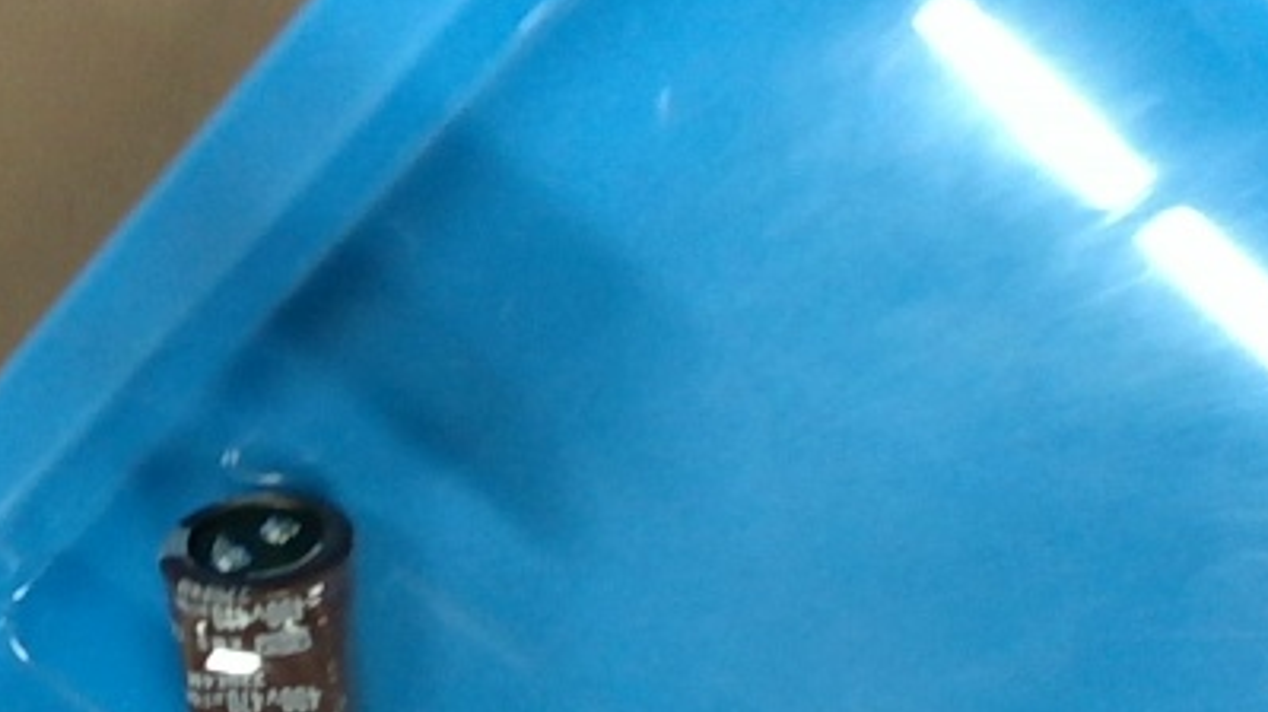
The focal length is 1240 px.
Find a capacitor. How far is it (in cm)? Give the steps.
Location: (268, 684)
Endpoints: (186, 701), (354, 689)
Apparent size = √((354 - 186)² + (701 - 689)²) = 168 px
Actual size ≈ 2.6 cm
Depth = focal length · actual size / apparent size = 1240 · 2.6 / 168 = 19.2 cm
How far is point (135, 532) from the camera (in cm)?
20.5
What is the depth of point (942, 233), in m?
0.174
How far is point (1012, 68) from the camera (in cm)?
16.4
